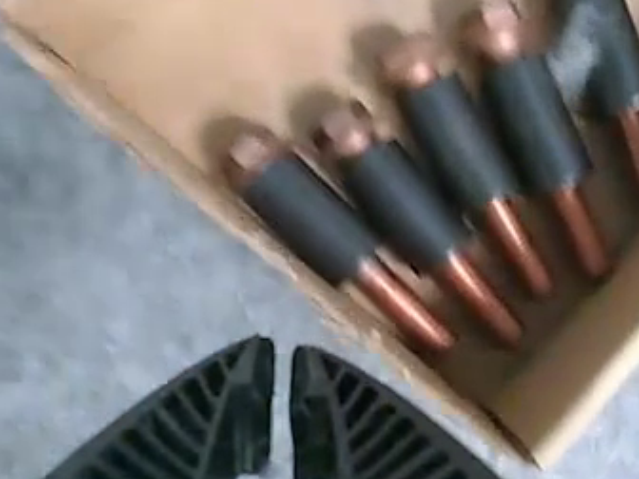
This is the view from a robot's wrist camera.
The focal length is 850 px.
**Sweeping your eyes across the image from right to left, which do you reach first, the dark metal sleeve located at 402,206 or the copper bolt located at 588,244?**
the copper bolt

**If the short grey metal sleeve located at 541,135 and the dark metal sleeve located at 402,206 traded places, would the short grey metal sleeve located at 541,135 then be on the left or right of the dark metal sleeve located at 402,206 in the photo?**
left

